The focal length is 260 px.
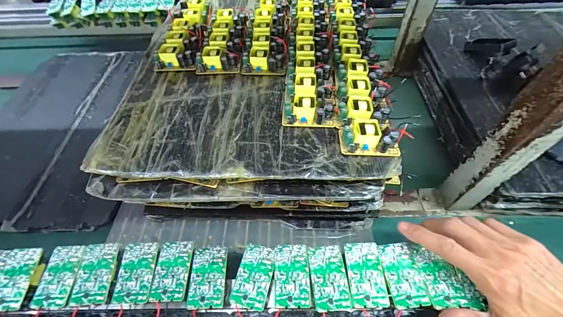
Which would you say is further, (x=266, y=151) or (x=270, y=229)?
(x=270, y=229)

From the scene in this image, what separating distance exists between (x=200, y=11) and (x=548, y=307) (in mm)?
582

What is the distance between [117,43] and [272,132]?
65.2 cm

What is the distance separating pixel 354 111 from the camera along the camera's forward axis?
0.305 m

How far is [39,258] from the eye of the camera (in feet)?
1.008

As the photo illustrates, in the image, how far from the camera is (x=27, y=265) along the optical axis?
29.7 cm

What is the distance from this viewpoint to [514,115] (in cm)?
28.1

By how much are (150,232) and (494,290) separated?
0.427m

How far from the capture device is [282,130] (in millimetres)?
316

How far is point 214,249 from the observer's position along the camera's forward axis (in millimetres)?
307

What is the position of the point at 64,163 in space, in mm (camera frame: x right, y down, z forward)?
(-395, 9, 482)

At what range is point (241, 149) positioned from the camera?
0.303m

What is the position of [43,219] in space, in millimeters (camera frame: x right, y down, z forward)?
(-376, 97, 419)

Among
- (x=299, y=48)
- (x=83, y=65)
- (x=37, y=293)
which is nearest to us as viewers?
(x=37, y=293)

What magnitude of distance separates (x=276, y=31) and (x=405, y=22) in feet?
0.982

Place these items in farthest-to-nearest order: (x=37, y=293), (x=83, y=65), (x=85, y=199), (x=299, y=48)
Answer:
(x=83, y=65) → (x=85, y=199) → (x=299, y=48) → (x=37, y=293)

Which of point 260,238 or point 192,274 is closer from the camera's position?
point 192,274

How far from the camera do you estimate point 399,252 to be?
0.296 meters

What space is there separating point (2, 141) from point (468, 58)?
0.924 metres

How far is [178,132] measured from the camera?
1.051ft

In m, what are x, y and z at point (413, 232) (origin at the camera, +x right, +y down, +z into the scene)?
(0.143, 0.081, 0.287)

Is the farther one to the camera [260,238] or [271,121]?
[260,238]

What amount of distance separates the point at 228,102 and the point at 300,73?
0.102 metres
